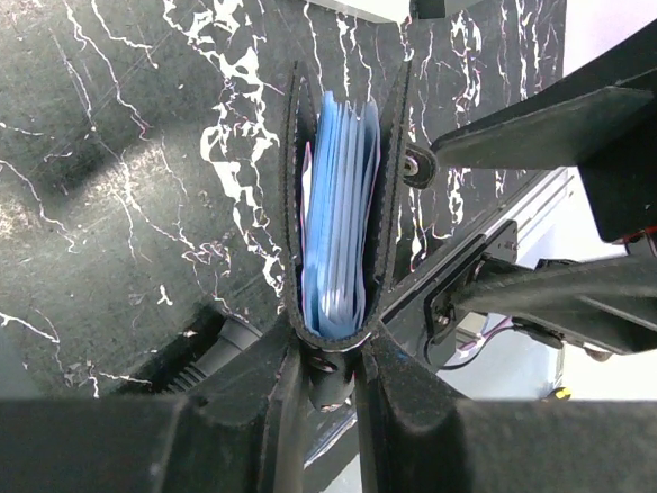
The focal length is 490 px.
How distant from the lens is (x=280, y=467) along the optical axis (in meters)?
0.067

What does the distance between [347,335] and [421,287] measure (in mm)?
429

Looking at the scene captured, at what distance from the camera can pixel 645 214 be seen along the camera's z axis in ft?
0.599

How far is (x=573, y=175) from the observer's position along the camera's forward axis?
29.93 inches

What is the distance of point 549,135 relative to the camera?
0.180 m

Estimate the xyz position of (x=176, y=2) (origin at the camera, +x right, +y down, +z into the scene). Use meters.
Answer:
(-0.082, -0.131, 0.263)

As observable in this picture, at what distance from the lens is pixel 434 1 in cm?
38.8

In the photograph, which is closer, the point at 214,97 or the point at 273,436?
the point at 273,436

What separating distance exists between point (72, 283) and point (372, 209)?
0.705ft

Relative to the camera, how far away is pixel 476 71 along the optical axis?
0.492m

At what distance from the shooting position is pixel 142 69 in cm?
25.9

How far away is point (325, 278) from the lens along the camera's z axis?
0.327ft

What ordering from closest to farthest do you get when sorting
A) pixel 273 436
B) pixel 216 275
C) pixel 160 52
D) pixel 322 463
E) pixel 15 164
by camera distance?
1. pixel 273 436
2. pixel 15 164
3. pixel 160 52
4. pixel 216 275
5. pixel 322 463

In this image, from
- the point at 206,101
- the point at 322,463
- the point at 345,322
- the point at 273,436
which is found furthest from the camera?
the point at 322,463

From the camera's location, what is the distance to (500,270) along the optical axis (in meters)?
0.578

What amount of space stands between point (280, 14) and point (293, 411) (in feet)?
0.951

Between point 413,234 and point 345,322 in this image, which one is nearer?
point 345,322

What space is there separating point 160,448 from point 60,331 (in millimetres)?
267

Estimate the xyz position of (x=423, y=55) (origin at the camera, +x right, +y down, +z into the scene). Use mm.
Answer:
(84, -167, 425)

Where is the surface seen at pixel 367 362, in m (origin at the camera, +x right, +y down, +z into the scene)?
(0.008, 0.023, 0.094)

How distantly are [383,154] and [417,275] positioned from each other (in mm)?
408

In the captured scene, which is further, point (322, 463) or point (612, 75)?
point (322, 463)

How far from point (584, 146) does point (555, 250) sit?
65.9 centimetres
